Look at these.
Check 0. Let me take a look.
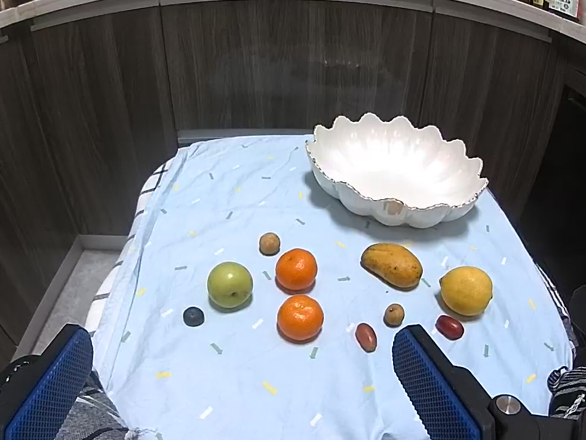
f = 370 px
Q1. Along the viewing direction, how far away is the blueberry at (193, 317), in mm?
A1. 368

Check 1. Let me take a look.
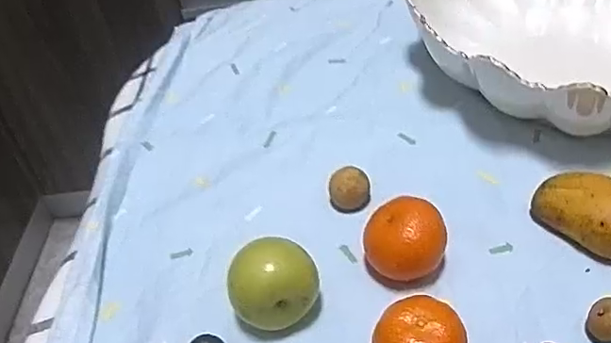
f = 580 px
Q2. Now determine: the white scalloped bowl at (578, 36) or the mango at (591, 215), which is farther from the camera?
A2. white scalloped bowl

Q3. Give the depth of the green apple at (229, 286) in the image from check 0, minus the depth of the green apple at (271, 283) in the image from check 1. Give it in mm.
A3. 82

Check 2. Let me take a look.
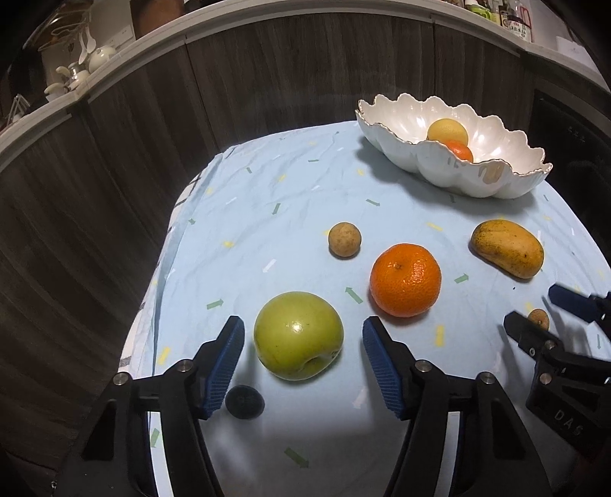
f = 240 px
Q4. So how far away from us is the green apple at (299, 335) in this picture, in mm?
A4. 103

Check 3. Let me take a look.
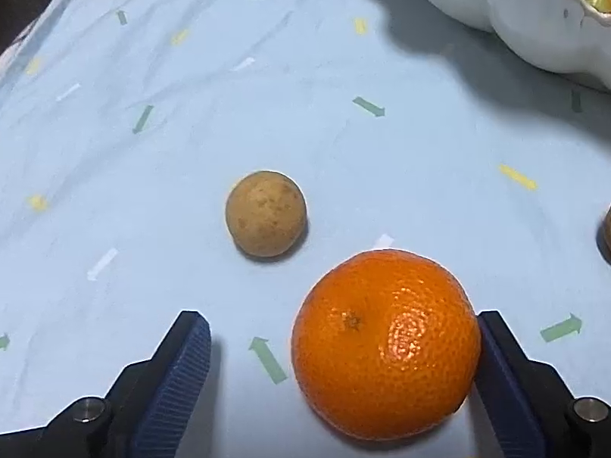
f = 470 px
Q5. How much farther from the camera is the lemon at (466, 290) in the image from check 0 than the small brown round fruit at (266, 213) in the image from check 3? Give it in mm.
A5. 192

